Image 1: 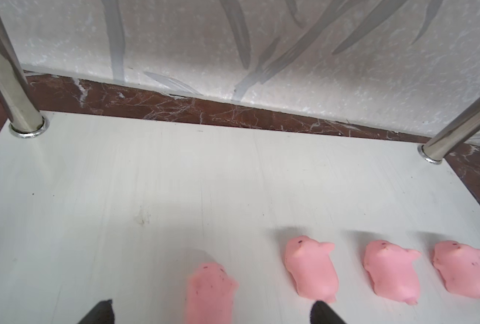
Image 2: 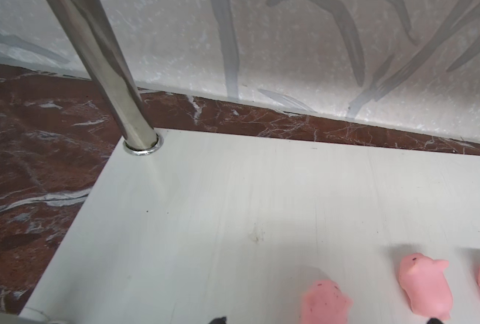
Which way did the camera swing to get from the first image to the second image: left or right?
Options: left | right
left
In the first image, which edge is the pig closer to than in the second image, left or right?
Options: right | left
left
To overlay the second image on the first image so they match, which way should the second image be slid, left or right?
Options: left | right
left
